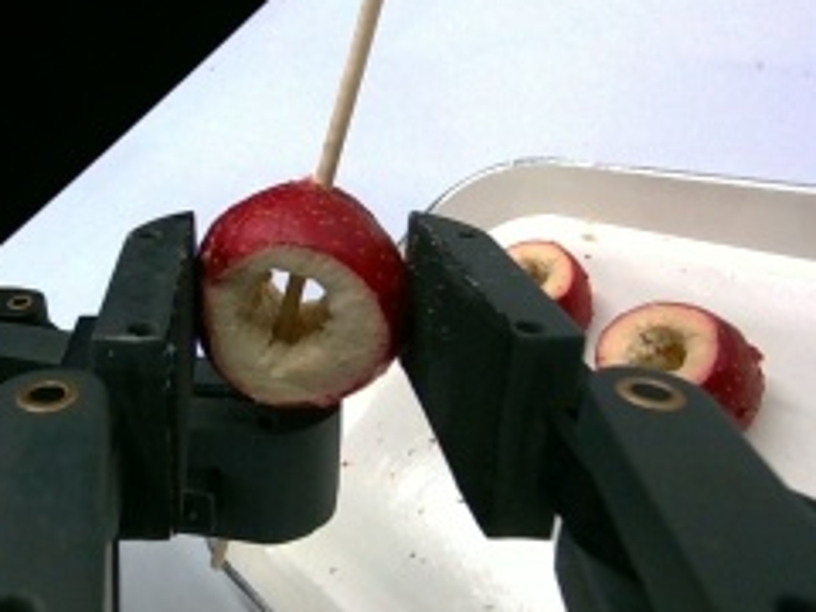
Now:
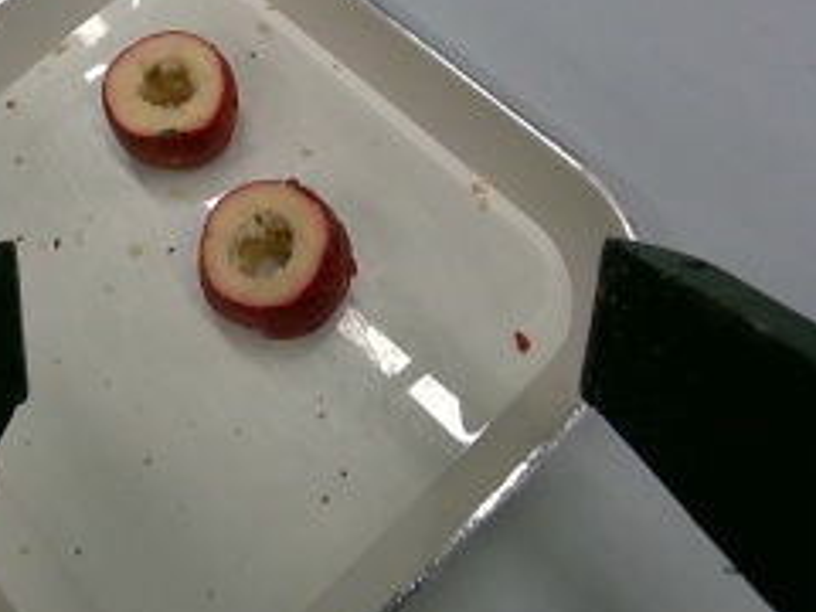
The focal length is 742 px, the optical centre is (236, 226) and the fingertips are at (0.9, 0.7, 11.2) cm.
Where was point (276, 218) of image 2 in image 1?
[659, 331]
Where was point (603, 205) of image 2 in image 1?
out of view
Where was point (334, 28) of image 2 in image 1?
[652, 209]
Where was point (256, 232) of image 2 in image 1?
[647, 351]
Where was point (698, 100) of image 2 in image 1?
out of view
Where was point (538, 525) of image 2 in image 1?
out of view
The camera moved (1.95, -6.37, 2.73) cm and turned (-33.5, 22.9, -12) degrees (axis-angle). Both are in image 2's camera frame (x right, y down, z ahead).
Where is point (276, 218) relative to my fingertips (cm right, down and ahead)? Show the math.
In image 1: (659, 331)
Lens distortion: small
Without the rotation = (659, 331) rotated by (33.5, -22.9, 12) degrees = (351, -60)
Disparity in y = -60 - 218 = -278 px
Pixels from centre = -60 - 226 = -286 px
Depth = (focal length * move down - pixels from centre * move ahead) / disparity = (742 * (-6.37) - (-286) * 2.73) / (-278) = (-4726.54 - (-780.78)) / (-278) = -3945.76 / (-278) = 14.2 cm
Right of the camera = (x - centre x) * depth / focal length = (276 - 236) * 14.2 / 742 = 0.8 cm
Down from the camera = (y - centre y) * depth / focal length = (218 - 226) * 14.2 / 742 = -0.2 cm
Offset = (right, down, depth) - fingertips = (0.8, -0.2, 14.2) - (0.9, 0.7, 11.2) = (-0.1, -0.9, 3.0) cm
Would closing now pinch that exact spot? no
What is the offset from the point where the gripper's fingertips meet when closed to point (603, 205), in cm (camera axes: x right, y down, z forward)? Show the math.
In image 1: out of view, so can't triangulate
Depth: about 13.8 cm
Right of the camera = (x - centre x) * depth / focal length = (603 - 236) * 13.8 / 742 = 6.8 cm
Down from the camera = (y - centre y) * depth / focal length = (205 - 226) * 13.8 / 742 = -0.4 cm
Offset = (right, down, depth) - fingertips = (6.8, -0.4, 13.8) - (0.9, 0.7, 11.2) = (5.9, -1.1, 2.6) cm
Would closing now pinch that exact spot? no
